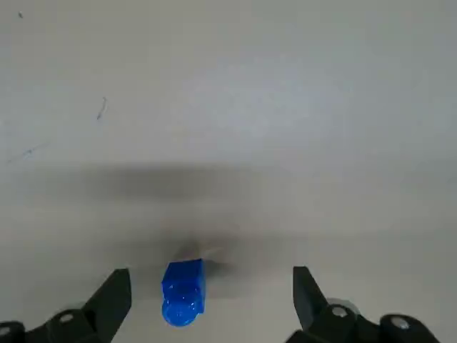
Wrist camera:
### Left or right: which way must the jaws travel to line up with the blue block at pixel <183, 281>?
Left!

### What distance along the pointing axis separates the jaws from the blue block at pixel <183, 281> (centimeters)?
Looks like 5.1 cm.

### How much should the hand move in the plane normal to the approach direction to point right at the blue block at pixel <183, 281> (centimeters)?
Move 2.7 cm to the left and 3.5 cm down.

